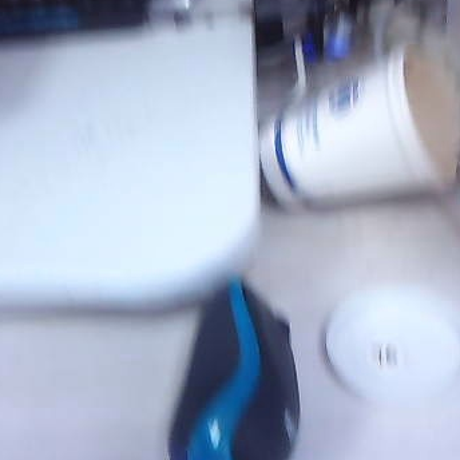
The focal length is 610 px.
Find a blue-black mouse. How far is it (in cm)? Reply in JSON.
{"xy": [234, 427], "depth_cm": 20.7}
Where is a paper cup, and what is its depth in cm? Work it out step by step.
Location: (380, 134)
Opposite edges: (354, 72), (368, 196)
Apparent size = √((368 − 354)² + (196 − 72)²) = 125 px
Actual size ≈ 6.7 cm
Distance = focal length × actual size / apparent size = 610 × 6.7 / 125 = 32.7 cm
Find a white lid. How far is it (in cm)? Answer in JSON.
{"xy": [401, 347], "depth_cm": 28.9}
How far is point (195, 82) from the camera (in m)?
0.398
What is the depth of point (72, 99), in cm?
39.8
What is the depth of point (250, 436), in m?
0.210
